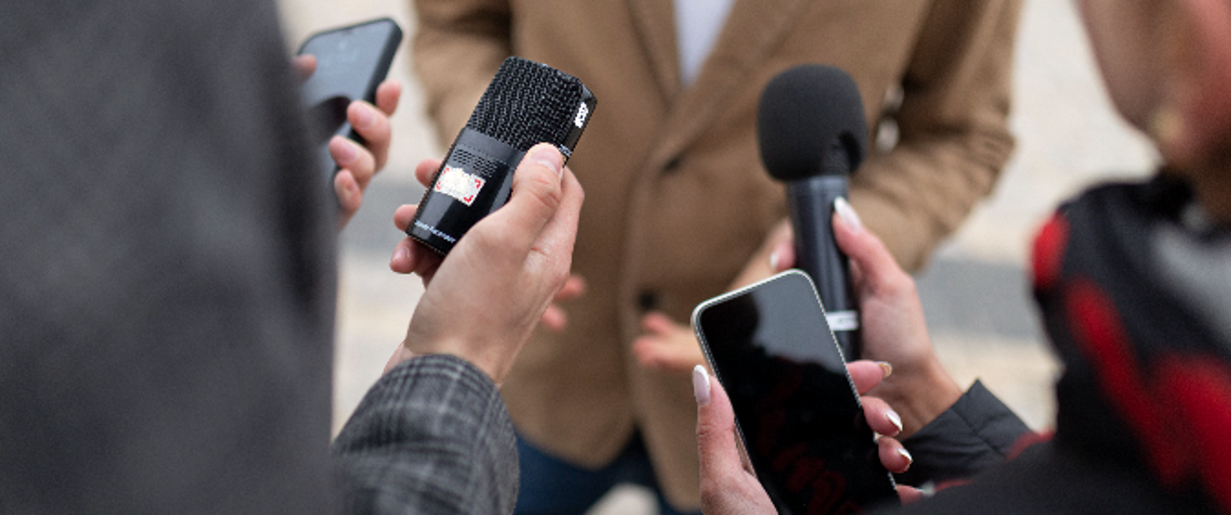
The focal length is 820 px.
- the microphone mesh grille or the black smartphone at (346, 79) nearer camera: microphone mesh grille
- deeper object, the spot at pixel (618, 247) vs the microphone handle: spot at pixel (618, 247)
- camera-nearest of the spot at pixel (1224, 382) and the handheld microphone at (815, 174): spot at pixel (1224, 382)
